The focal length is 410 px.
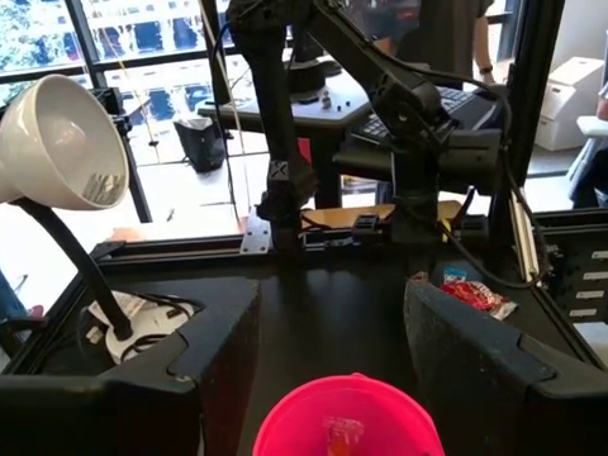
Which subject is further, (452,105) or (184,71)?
(184,71)

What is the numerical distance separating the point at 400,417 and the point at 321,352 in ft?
0.64

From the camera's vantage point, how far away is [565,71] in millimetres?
2854

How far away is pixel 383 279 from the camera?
65.6 centimetres

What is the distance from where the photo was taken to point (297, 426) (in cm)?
34.7

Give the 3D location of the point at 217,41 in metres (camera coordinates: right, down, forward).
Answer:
(-0.213, -0.457, 0.994)

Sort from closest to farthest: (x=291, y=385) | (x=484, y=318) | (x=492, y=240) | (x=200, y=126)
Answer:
(x=484, y=318) < (x=291, y=385) < (x=492, y=240) < (x=200, y=126)

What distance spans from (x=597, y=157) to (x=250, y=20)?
1.68 m

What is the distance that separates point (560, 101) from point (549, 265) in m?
2.63

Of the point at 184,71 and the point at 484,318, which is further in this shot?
the point at 184,71

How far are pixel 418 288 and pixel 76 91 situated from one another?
1.318 feet

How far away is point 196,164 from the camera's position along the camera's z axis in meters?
3.16

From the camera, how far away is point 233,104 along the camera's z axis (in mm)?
1055

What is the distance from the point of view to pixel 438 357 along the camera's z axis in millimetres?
86

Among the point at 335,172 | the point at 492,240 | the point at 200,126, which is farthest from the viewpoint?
the point at 200,126

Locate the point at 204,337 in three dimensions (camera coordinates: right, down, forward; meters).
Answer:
(-0.018, 0.019, 0.072)

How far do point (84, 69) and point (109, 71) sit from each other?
17.8 cm

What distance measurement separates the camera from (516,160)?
62.8 cm

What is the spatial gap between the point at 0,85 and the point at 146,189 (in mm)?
1344

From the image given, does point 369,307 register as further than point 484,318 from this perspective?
Yes

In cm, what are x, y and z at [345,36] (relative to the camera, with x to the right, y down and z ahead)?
(5.0, -23.4, 50.4)

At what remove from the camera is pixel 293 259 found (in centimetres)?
71.3

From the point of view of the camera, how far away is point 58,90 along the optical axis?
36.0 cm
